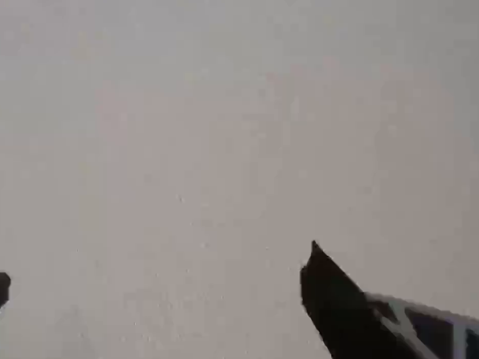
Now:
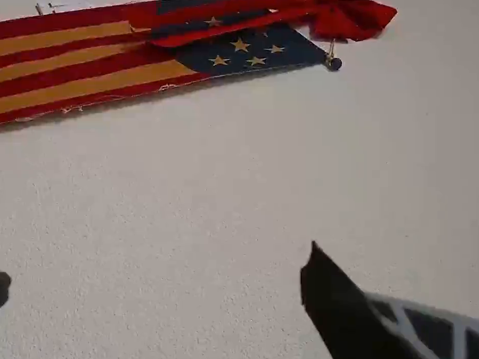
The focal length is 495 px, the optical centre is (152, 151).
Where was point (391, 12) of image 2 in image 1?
out of view
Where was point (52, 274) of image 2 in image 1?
[43, 64]
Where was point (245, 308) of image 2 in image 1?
[220, 99]
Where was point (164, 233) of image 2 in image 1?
[152, 35]
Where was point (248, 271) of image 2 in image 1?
[228, 69]
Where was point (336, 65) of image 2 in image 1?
out of view
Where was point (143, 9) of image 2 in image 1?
out of view
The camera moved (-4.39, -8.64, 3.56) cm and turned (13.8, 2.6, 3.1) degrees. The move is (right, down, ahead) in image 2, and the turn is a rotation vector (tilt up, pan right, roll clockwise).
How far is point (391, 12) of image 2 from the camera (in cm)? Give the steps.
Match in image 1: out of view, so can't triangulate
Depth by eye ≈ 93.6 cm
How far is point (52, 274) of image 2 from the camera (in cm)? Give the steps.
Match in image 1: (43, 64)
Lens distortion: small
With the camera's turn undone = (43, 64) rotated by (-13.8, -2.6, -3.1) degrees = (19, 190)
Shift in y = 190 − 274 = -84 px
Pixels from centre = 190 − 151 = 39 px
Depth = (focal length × move down − pixels from centre × move ahead) ÷ shift = (495 × (-8.64) − 39 × 3.56) ÷ (-84) = (-4276.8 − 138.84) ÷ (-84) = -4415.64 ÷ (-84) = 52.6 cm
